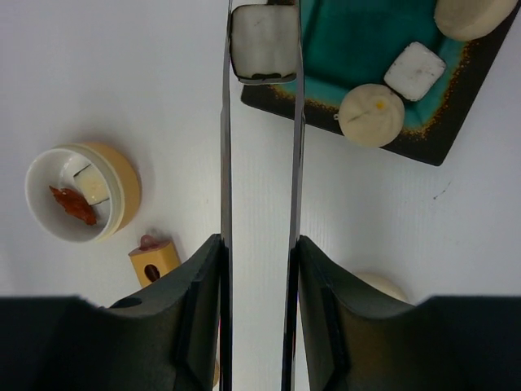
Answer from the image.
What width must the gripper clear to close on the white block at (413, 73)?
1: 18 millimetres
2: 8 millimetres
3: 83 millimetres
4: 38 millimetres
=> 4
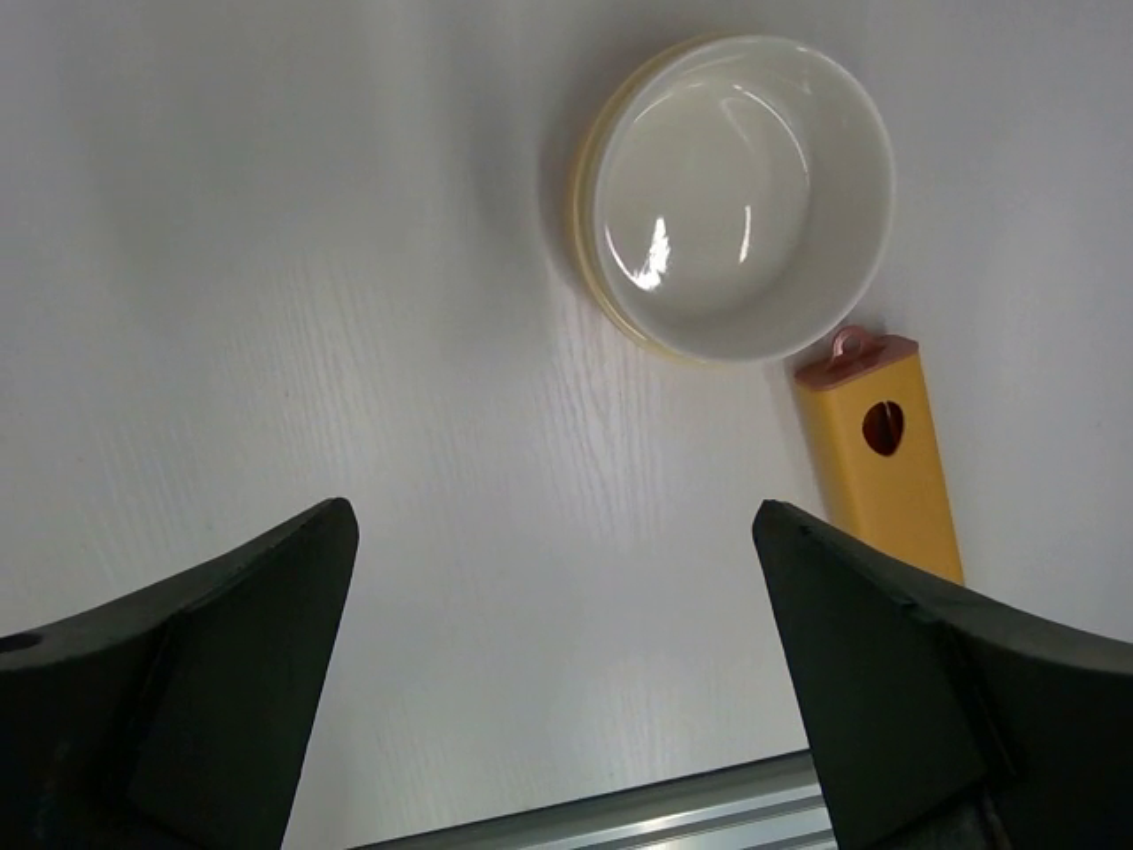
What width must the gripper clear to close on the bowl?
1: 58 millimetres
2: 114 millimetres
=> 2
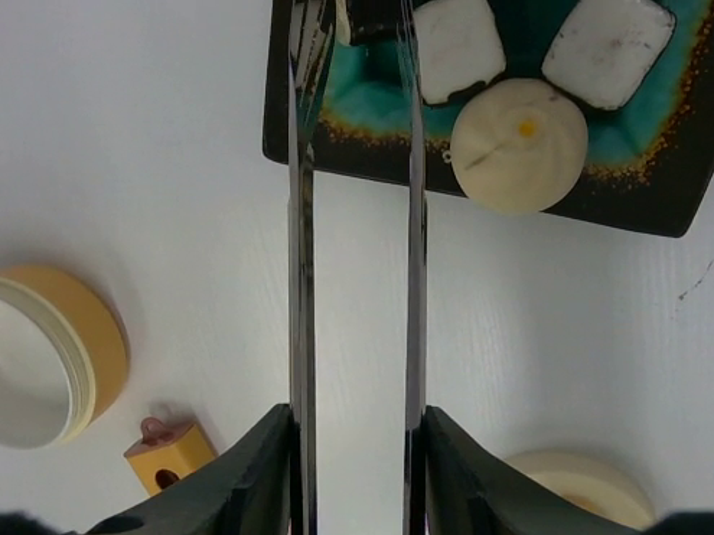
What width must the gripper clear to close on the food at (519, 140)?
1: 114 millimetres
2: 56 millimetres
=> 2
